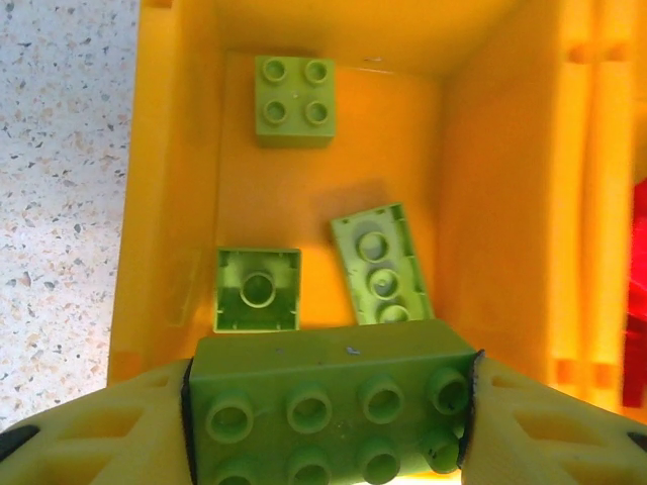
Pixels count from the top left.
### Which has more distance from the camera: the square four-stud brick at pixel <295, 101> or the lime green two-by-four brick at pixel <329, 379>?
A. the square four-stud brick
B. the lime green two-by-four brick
A. the square four-stud brick

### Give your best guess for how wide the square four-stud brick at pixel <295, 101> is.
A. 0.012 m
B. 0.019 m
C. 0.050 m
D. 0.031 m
D. 0.031 m

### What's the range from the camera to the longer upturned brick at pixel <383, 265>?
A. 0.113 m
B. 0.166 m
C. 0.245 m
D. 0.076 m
B. 0.166 m

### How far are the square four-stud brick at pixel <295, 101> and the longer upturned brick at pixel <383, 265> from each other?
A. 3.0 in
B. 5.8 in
A. 3.0 in

